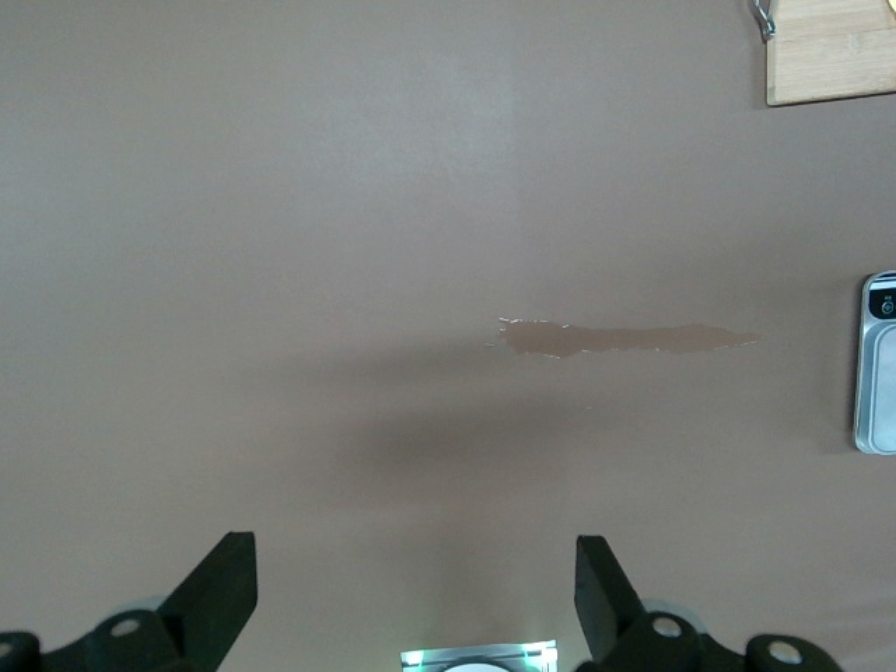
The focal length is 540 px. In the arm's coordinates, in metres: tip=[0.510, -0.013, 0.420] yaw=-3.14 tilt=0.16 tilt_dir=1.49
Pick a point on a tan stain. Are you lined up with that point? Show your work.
Tan stain: pixel (536, 336)
Spot straight below the gripper: (447, 302)
Gap right in the image: about 0.096 m
Gap up in the image: about -0.039 m
Image right, in the arm's axes = (cos(yaw), sin(yaw)) = (cos(-3.14), sin(-3.14)) = (-1.000, -0.002)
Image up, in the arm's axes = (-sin(yaw), cos(yaw)) = (0.002, -1.000)
Move = gap right * image right + gap up * image up = 0.096 * (-1.000, -0.002) + (-0.039) * (0.002, -1.000) = (-0.096, 0.039) m
New position = tip + move = (0.510, -0.013) + (-0.096, 0.039) = (0.414, 0.026) m
Length of the move = sqrt((-0.096)^2 + 0.039^2) = 0.104 m
Lined up (within 0.02 m)? 0.104 >= 0.02, so no
